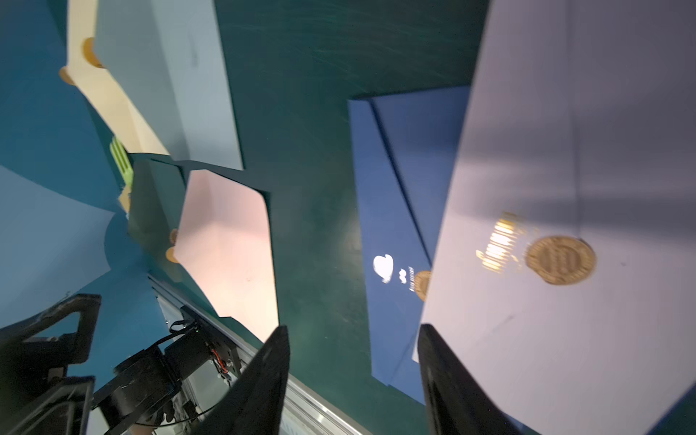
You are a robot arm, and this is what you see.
Q1. Scanning this photo from bottom to top, which of the round gold seal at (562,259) or the envelope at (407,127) do you reach last?
A1. the envelope

Q2. Putting the round gold seal into the spot the envelope currently occupies means moving it which way in the image, left or right?
A2. left

Q3. If the round gold seal and the envelope traded places, would the envelope end up to the right or left of the round gold seal?
A3. right

